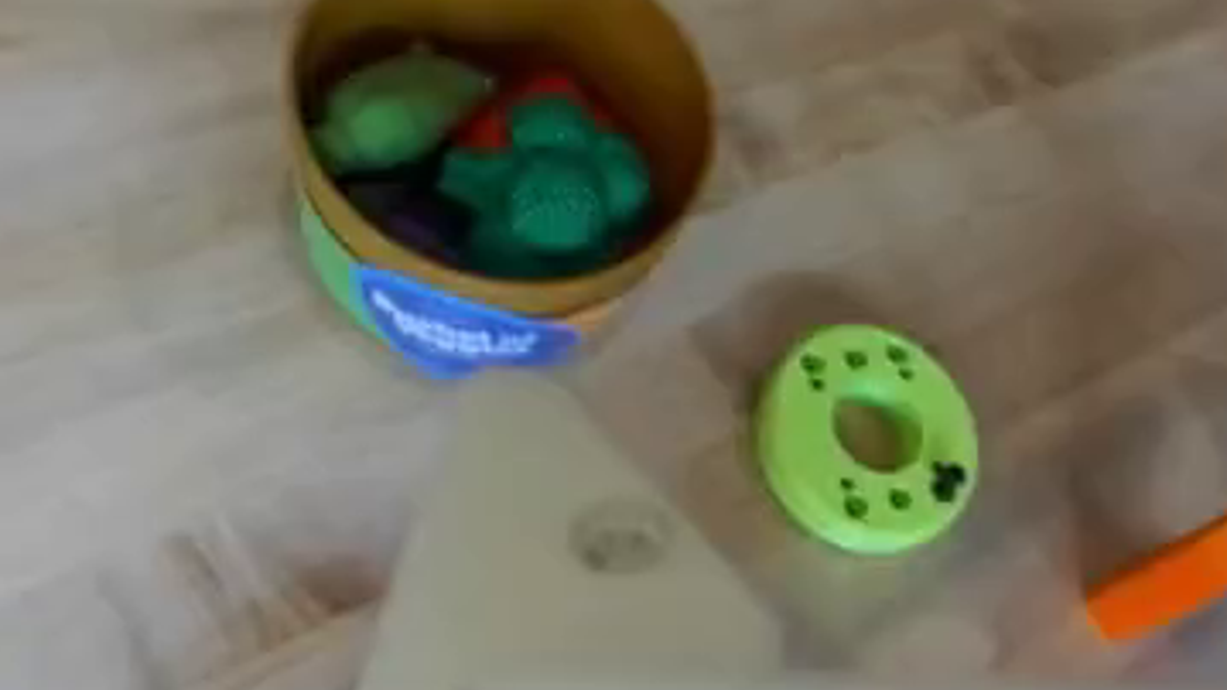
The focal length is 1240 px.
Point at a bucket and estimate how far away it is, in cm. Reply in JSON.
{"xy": [524, 5], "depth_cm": 45.1}
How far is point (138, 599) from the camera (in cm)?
38.0
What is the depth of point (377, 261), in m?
0.369
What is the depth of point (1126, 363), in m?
0.566
